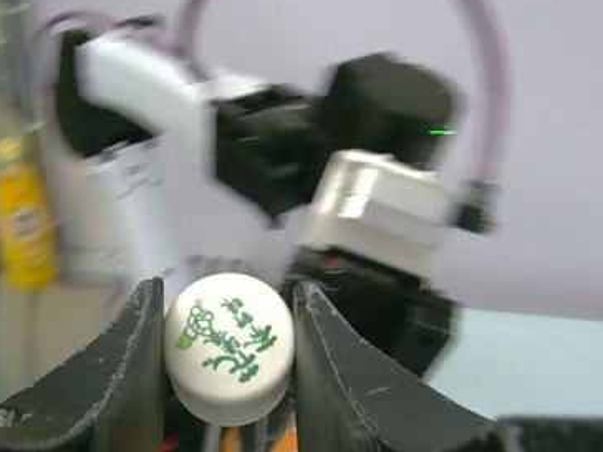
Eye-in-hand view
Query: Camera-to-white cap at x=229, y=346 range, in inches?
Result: 5.0
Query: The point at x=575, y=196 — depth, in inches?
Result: 35.8
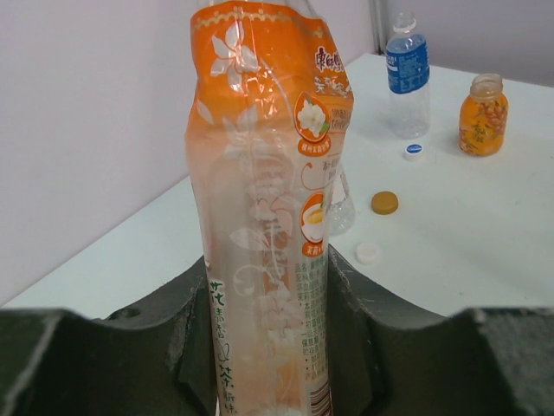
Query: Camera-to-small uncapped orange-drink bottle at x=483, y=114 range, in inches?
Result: 19.0
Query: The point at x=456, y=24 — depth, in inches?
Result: 28.4
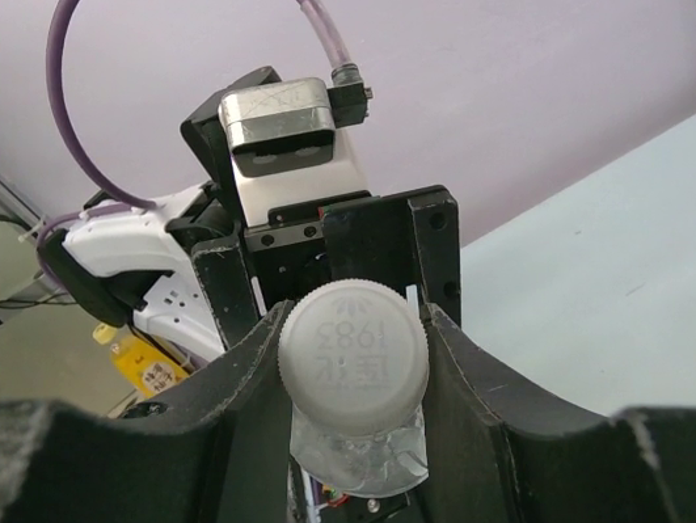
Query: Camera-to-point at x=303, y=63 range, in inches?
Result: 27.0
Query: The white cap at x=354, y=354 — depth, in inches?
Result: 4.5
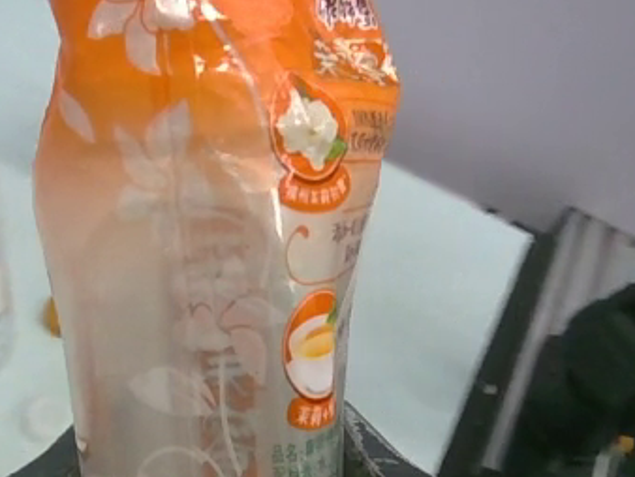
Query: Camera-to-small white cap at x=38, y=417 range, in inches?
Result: 19.2
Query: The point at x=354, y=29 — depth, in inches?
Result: 4.1
